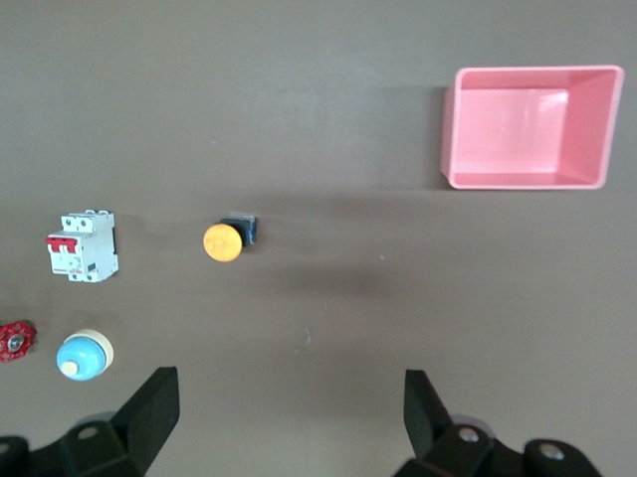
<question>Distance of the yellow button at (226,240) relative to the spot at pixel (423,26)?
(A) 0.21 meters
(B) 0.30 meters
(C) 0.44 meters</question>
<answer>B</answer>
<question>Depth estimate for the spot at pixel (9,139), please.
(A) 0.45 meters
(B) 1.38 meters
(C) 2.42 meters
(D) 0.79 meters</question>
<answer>A</answer>
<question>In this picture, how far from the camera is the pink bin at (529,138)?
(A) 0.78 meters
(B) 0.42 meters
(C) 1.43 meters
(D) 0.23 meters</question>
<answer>B</answer>
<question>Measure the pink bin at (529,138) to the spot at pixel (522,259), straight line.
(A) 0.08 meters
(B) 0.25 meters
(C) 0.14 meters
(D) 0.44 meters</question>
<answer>C</answer>
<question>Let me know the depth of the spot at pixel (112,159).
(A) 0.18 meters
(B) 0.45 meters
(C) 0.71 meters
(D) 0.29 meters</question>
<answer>B</answer>
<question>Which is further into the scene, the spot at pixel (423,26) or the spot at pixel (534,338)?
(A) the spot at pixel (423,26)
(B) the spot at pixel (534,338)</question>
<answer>B</answer>
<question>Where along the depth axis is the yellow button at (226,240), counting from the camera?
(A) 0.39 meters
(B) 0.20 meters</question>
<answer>A</answer>
